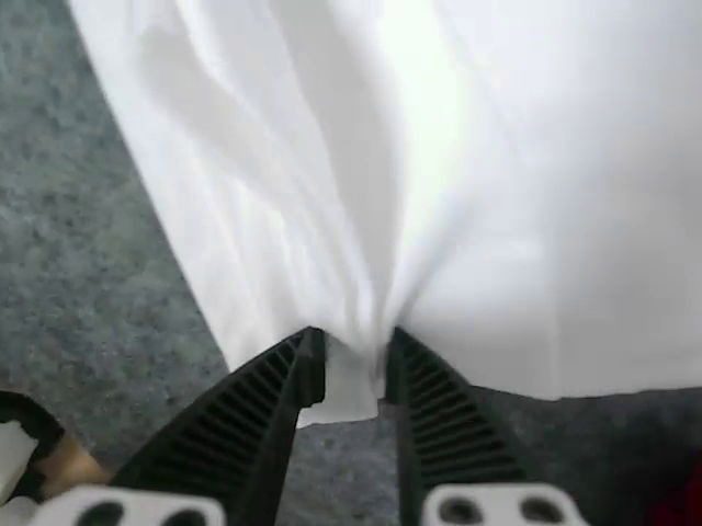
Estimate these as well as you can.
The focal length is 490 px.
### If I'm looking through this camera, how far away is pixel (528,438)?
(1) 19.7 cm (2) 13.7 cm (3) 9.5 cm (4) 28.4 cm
2

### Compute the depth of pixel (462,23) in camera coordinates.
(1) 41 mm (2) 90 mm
2

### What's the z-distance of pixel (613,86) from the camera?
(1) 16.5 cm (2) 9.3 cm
2

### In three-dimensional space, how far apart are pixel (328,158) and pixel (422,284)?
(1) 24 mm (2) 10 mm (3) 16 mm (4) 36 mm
4

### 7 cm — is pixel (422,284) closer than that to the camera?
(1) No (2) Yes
1

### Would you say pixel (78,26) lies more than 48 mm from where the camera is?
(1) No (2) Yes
2

